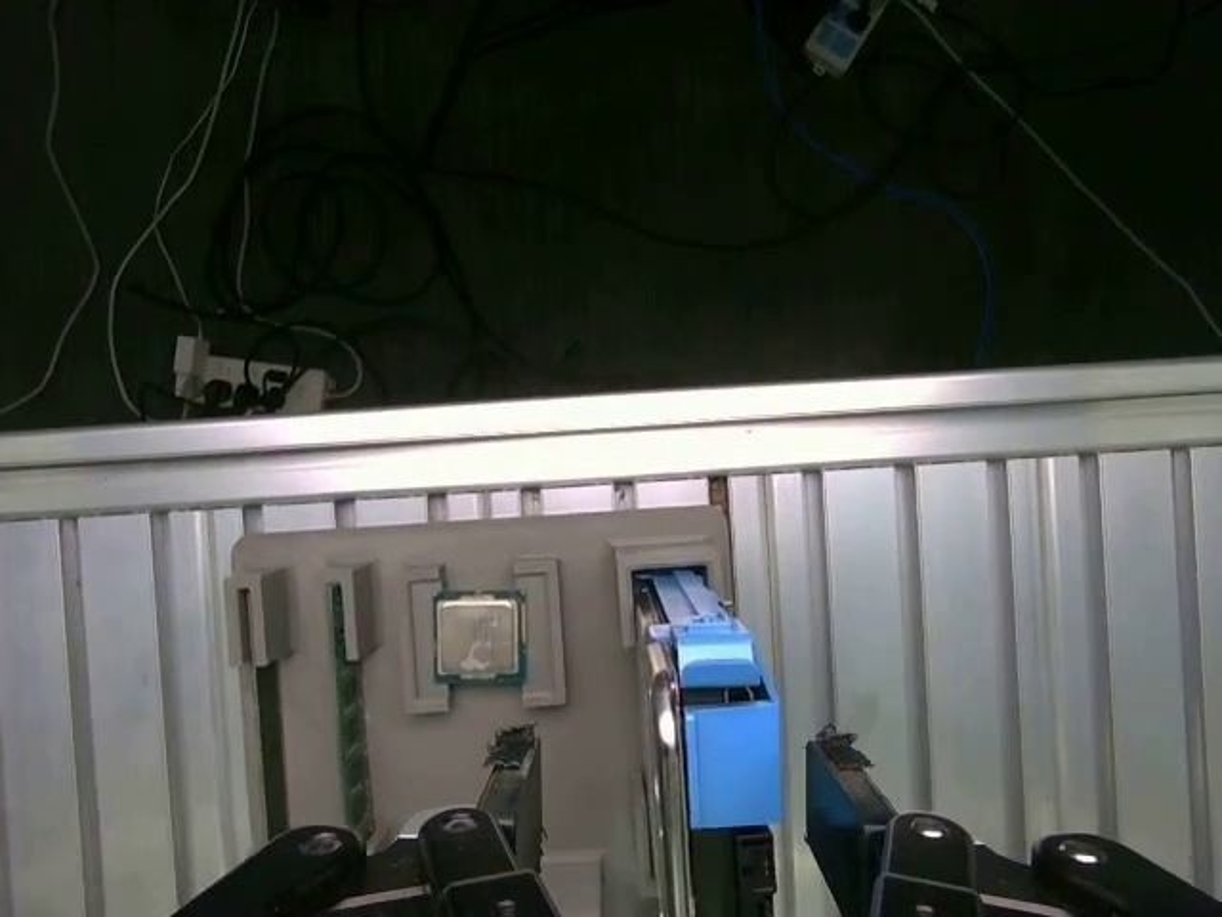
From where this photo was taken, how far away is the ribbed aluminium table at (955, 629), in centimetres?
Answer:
31.9 centimetres
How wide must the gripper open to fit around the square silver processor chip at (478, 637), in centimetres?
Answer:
3.5 centimetres
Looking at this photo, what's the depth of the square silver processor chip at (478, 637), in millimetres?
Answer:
299 millimetres
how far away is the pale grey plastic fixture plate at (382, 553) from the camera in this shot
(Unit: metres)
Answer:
0.310 metres
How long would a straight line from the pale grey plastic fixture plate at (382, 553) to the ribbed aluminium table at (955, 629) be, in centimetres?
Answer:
24.3 centimetres
